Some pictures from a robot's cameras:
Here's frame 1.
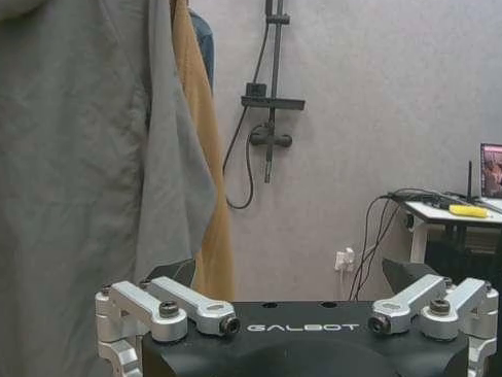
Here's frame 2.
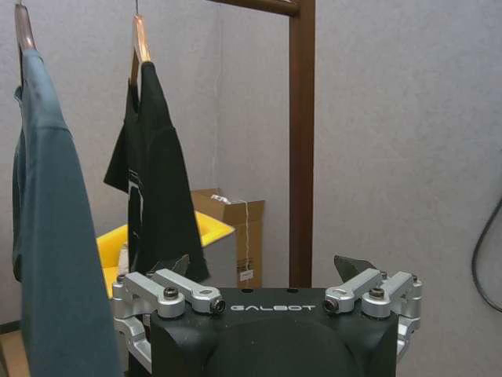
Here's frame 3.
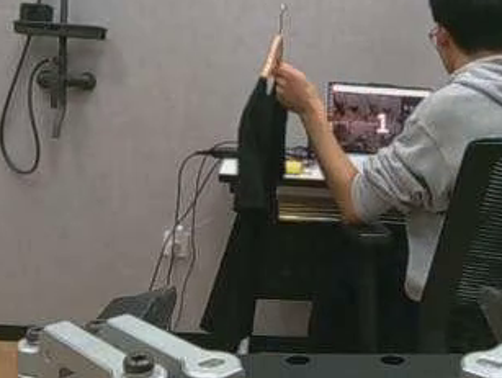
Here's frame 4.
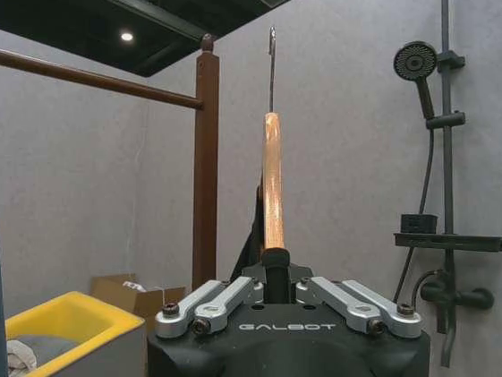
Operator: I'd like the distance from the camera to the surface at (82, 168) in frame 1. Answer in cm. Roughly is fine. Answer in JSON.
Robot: {"answer_cm": 47}
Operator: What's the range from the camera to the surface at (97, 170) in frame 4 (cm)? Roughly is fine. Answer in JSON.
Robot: {"answer_cm": 231}
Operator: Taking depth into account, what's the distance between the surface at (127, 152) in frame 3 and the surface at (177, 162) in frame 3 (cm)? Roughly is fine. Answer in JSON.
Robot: {"answer_cm": 17}
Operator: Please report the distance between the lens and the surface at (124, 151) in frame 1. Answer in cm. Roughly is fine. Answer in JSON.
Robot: {"answer_cm": 48}
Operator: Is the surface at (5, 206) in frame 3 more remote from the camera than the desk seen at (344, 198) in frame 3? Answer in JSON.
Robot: {"answer": true}
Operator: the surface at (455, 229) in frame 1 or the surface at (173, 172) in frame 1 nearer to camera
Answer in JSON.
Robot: {"answer": "surface at (173, 172) in frame 1"}
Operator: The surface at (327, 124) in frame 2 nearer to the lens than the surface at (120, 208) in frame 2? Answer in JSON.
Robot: {"answer": true}
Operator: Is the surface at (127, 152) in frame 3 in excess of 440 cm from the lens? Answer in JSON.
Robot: {"answer": false}
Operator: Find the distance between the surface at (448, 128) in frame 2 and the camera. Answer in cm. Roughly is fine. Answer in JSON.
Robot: {"answer_cm": 108}
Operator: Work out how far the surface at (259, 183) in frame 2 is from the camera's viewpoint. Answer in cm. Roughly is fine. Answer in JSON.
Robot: {"answer_cm": 209}
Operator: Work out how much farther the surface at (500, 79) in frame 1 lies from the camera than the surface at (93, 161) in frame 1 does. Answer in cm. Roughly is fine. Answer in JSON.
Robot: {"answer_cm": 128}
